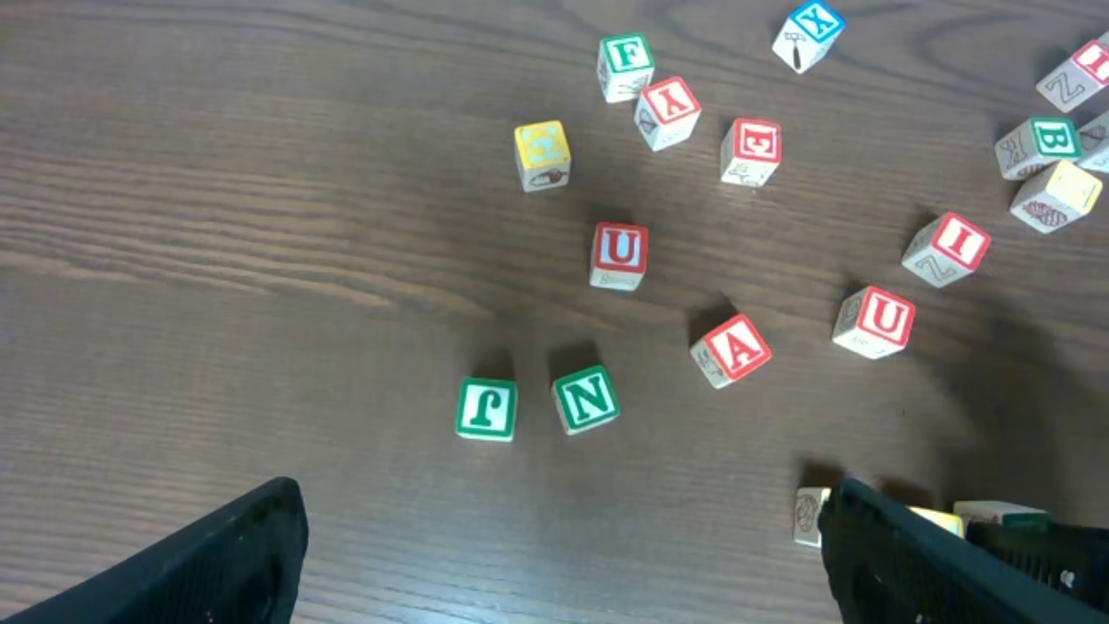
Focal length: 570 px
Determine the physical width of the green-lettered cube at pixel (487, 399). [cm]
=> Approx. 3cm
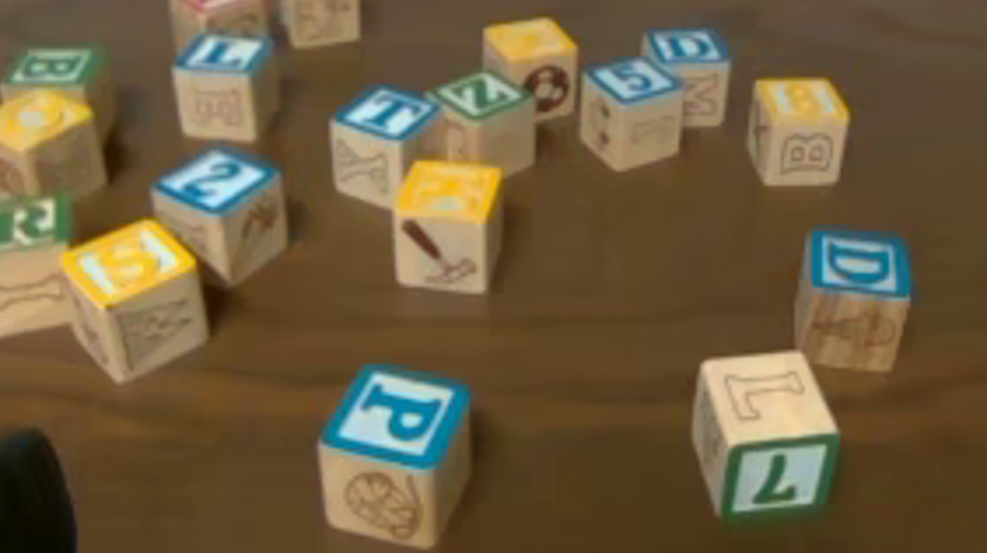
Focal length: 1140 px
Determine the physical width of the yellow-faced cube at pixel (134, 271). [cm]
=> Approx. 4cm
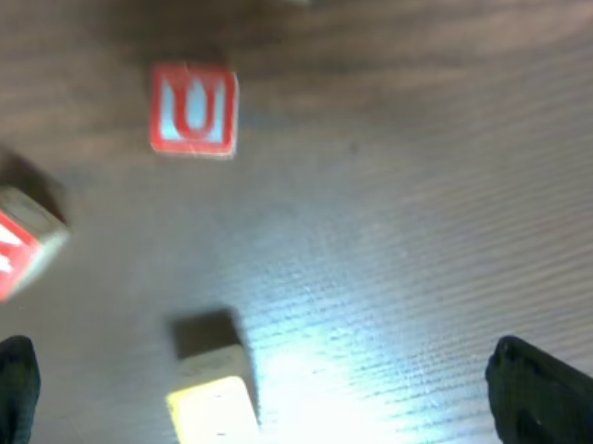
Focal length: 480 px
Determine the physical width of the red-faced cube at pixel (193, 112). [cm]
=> Approx. 3cm
